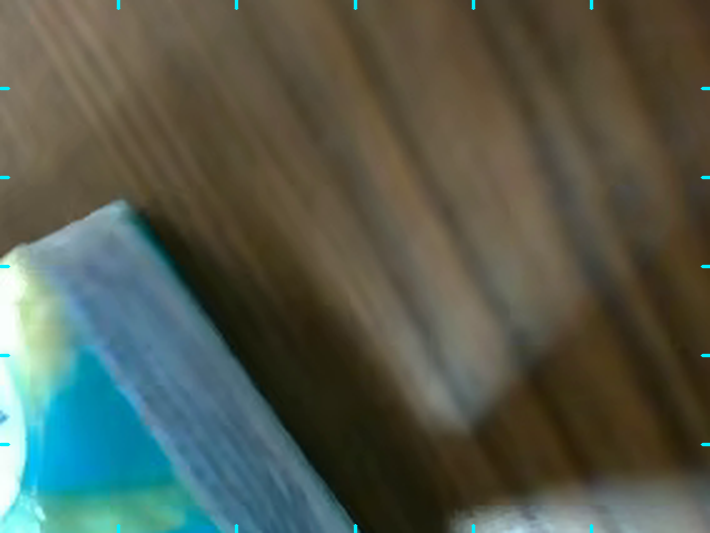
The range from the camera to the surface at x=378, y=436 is 4.2 in.
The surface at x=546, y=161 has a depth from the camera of 3.6 in.
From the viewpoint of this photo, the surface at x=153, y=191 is 4.1 in away.
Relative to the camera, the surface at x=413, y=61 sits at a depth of 3.6 in.
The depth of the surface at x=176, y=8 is 3.8 in.
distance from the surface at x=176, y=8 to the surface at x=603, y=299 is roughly 2.3 in
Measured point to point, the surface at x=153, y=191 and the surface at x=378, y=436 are 1.7 in apart.
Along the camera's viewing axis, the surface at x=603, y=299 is 3.7 in out.
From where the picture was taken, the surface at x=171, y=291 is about 4.0 in away.
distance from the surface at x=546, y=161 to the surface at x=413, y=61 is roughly 0.7 in
